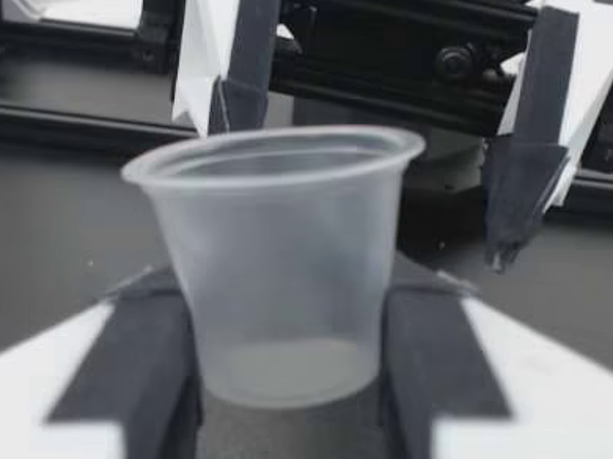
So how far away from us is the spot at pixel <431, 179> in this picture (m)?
Its depth is about 0.602 m.
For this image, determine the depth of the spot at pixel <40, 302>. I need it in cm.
The spot at pixel <40, 302> sits about 49.5 cm away.
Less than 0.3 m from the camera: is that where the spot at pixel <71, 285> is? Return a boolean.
false
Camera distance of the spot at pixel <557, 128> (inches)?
The depth is 9.0 in.
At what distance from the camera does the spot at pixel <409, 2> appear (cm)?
It's roughly 26.9 cm from the lens.
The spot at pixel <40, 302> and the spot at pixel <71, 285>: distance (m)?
Estimated: 0.023 m.
